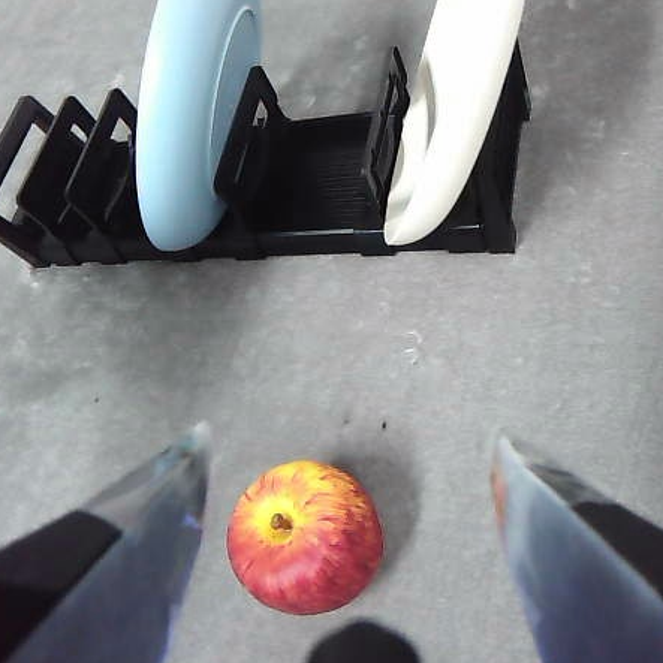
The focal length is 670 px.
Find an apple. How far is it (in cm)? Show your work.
Position in the image: (306, 538)
Edges: (269, 469), (339, 608)
Span in pixels = √((339 − 269)² + (608 − 469)²) = 156 px
Actual span ≈ 7.2 cm
Distance from the camera = focal length × actual span ÷ span in pixels = 670 × 7.2 ÷ 156 = 30.9 cm
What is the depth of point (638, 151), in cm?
41.1
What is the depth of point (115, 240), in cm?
50.9
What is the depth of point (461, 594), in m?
0.333
